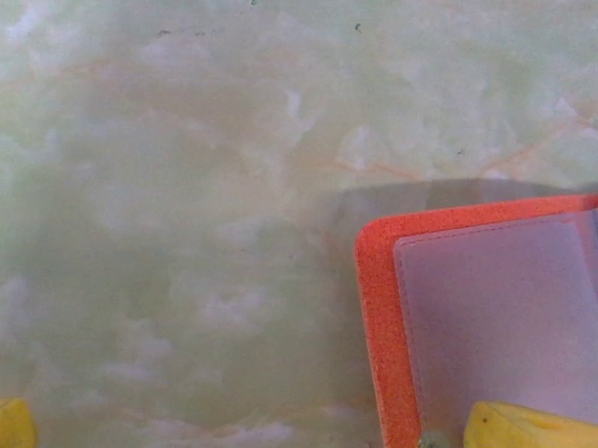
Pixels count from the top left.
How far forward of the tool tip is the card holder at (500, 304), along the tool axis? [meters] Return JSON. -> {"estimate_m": 0.019}
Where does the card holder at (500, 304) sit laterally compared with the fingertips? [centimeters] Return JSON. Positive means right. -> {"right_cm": 6.1}
